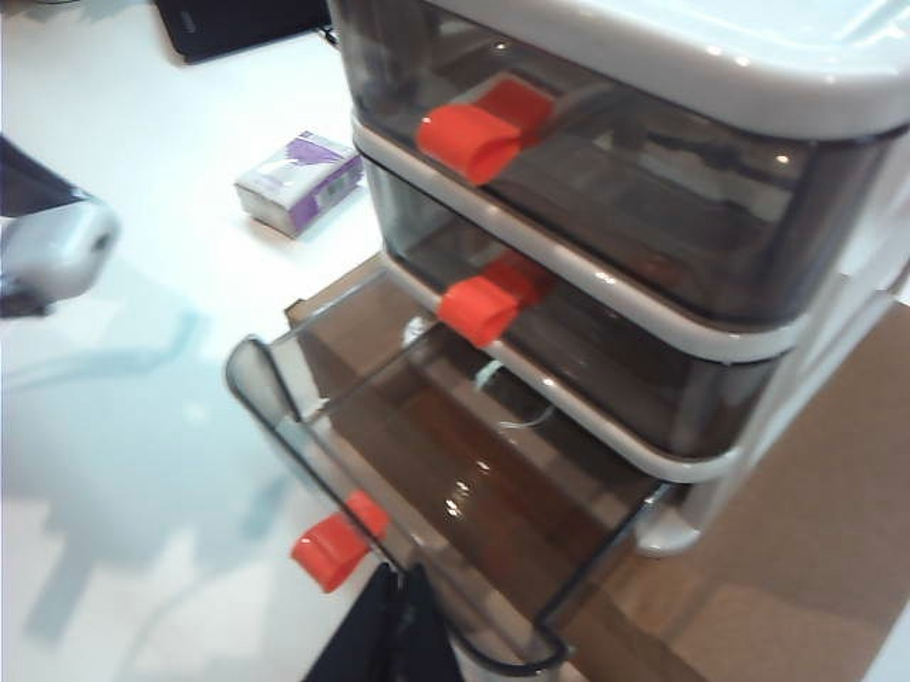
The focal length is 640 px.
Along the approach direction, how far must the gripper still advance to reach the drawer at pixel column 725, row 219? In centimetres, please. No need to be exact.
Moving straight along its axis, the tool tip reaches the level of the drawer at pixel column 725, row 219 after 4 cm.

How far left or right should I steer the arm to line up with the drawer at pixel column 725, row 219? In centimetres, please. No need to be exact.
In the left-right direction, the drawer at pixel column 725, row 219 is displaced from the claw by 5 cm to the right.

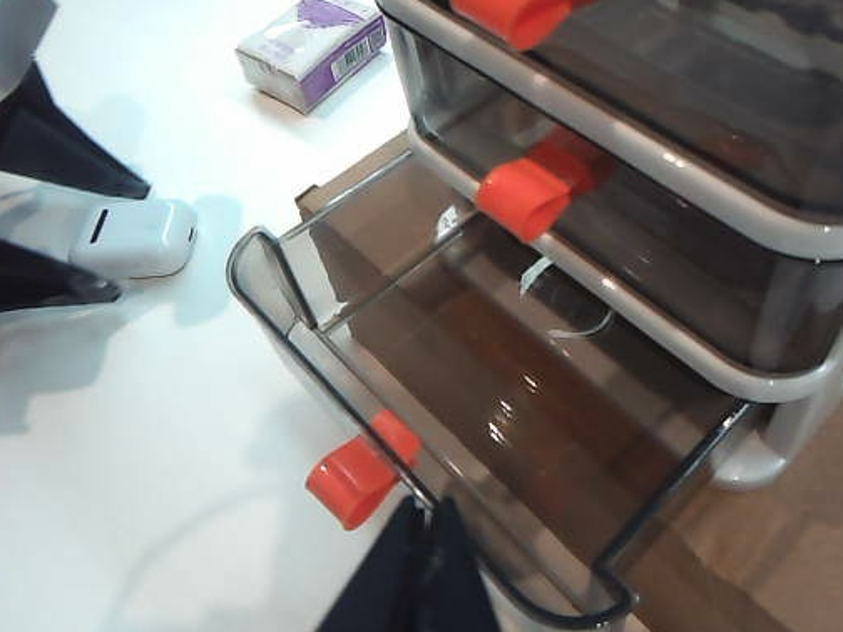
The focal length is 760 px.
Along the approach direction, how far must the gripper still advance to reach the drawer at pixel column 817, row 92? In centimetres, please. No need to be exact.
Moving straight along its axis, the tool tip reaches the level of the drawer at pixel column 817, row 92 after 4 cm.

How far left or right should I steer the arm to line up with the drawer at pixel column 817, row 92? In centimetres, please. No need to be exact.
In the left-right direction, the drawer at pixel column 817, row 92 is displaced from the claw by 5 cm to the right.

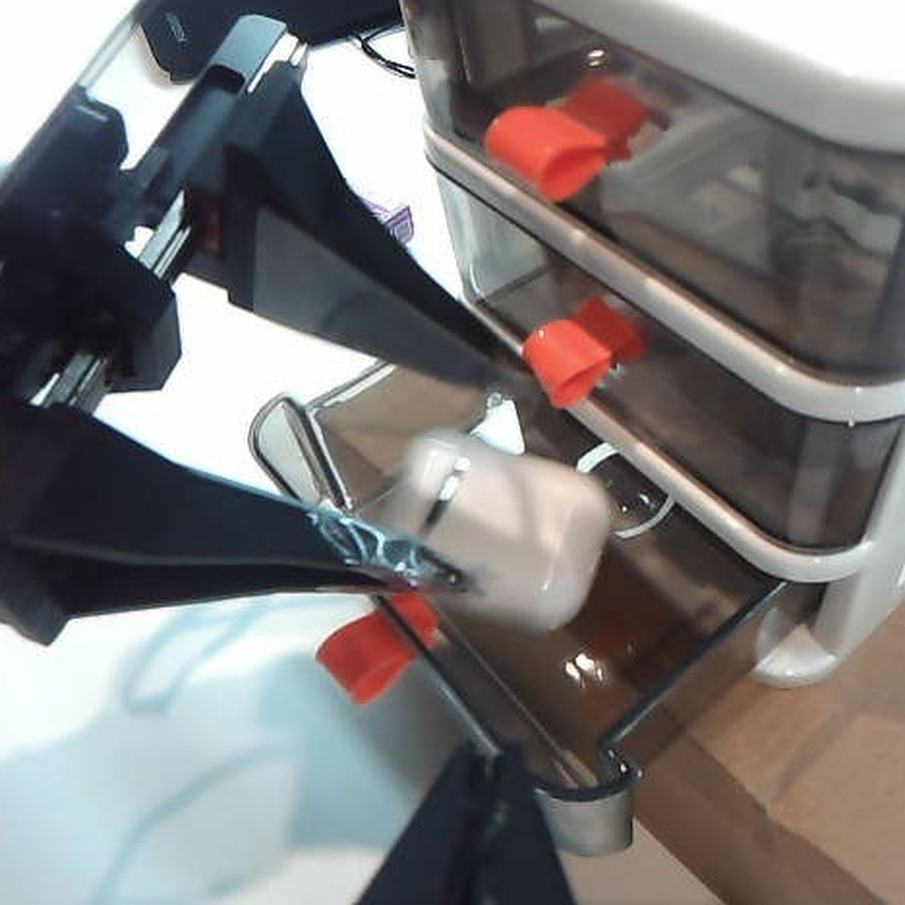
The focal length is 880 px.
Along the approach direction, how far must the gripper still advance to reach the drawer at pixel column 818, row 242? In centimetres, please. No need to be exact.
Moving straight along its axis, the tool tip reaches the level of the drawer at pixel column 818, row 242 after 5 cm.

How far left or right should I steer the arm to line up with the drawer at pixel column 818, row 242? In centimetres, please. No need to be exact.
In the left-right direction, the drawer at pixel column 818, row 242 is displaced from the claw by 4 cm to the right.

